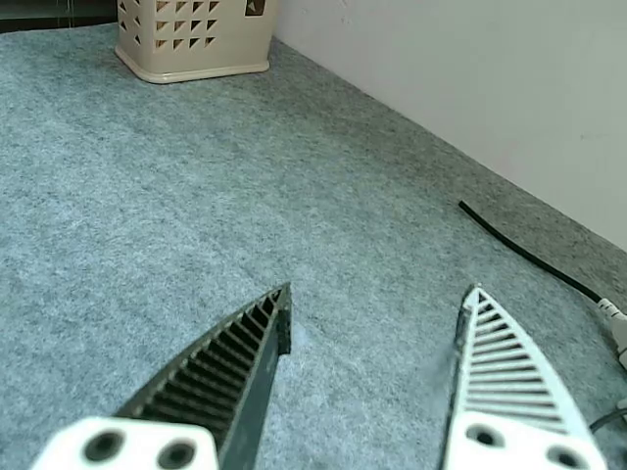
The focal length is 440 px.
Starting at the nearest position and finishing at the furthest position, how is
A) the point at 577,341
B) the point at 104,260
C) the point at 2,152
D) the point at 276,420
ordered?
1. the point at 276,420
2. the point at 104,260
3. the point at 2,152
4. the point at 577,341

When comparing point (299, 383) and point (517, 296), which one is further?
point (517, 296)

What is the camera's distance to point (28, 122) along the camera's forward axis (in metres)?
0.298

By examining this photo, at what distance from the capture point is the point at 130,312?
0.221 m

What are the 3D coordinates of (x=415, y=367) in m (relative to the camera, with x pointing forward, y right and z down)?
(0.245, 0.057, 0.073)

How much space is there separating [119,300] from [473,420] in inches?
7.62

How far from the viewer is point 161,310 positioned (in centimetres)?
22.6

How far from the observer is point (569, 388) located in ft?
0.877

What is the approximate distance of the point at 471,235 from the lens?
353 millimetres

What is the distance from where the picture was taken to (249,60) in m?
0.428

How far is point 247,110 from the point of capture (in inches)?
15.40

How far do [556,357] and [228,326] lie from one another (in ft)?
0.835

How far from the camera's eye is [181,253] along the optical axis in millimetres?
257

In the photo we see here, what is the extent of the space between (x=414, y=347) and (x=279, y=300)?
0.524 ft

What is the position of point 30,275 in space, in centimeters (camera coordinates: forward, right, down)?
(22.0, -14.0, 2.0)

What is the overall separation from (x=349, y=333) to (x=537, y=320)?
0.143 metres

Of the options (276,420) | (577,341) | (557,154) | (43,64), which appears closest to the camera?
(276,420)

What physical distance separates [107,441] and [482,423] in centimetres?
6.3

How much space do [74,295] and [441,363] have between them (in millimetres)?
198

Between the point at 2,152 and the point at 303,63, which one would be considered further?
the point at 303,63

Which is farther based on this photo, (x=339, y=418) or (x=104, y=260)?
(x=104, y=260)

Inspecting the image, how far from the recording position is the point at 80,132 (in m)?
0.305

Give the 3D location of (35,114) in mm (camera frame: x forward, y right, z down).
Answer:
(306, -192, -84)
